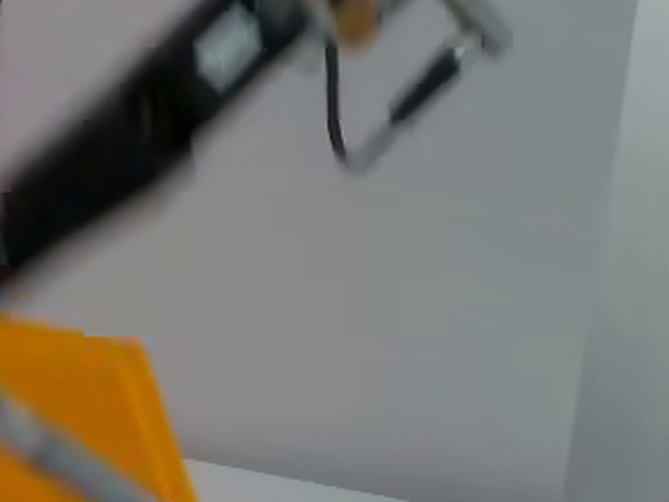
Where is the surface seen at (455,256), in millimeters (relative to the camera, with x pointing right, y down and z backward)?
(75, 3, -857)

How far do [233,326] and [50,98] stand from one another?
0.188 m

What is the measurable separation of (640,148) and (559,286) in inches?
70.18

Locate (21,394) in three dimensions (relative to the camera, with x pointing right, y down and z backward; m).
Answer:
(-0.122, 0.056, -0.547)

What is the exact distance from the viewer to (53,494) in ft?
1.771

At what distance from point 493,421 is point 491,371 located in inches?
1.24

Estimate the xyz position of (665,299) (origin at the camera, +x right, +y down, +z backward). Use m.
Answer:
(0.629, 0.092, -2.581)

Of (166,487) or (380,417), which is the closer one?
(166,487)

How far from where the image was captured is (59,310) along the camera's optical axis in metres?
0.912

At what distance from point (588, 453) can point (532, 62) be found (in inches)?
74.35

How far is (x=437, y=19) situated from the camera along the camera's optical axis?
0.856 m

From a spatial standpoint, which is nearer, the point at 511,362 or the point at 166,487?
the point at 166,487

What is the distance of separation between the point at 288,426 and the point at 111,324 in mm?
133

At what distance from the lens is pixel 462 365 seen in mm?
858

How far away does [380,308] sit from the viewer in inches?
34.14

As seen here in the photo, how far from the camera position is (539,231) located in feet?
2.783

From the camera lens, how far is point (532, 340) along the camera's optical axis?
85.0cm

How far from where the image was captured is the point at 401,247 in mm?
864

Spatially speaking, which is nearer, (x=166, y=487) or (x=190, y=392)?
(x=166, y=487)

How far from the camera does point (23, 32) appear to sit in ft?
2.977

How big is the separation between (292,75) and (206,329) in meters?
0.171
